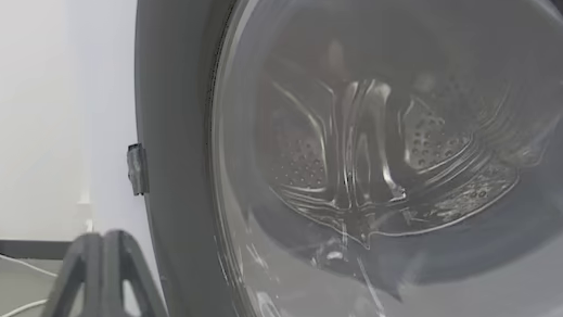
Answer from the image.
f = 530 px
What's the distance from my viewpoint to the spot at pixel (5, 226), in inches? That's 46.0 inches.
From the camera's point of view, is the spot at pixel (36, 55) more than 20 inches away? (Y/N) Y
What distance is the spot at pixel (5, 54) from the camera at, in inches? Approximately 40.1 inches.
